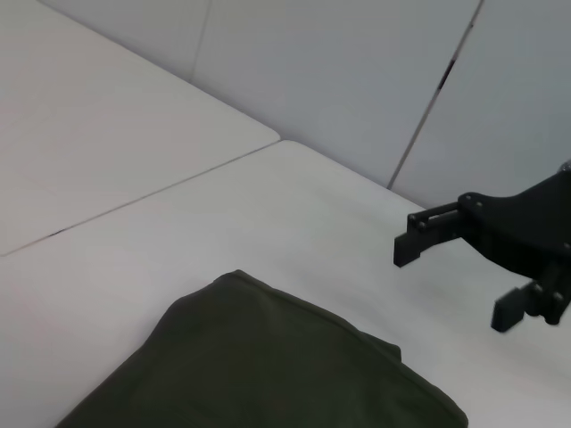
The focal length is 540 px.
Pixel <338, 206> or pixel <111, 275>, which one's closer? Return JSON.
=> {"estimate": "pixel <111, 275>"}
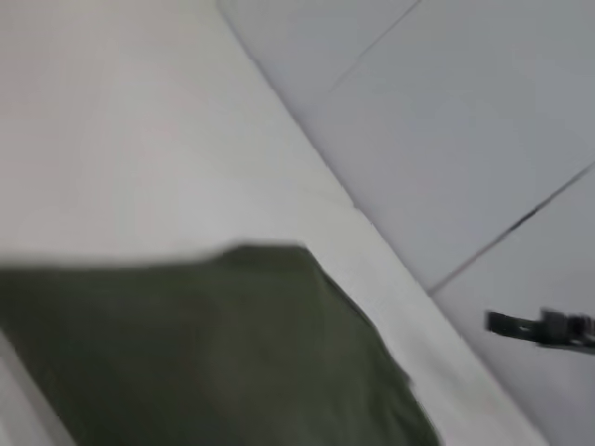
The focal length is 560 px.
Pixel <393, 45> or pixel <433, 364>, which one's closer? Return JSON.
=> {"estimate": "pixel <433, 364>"}
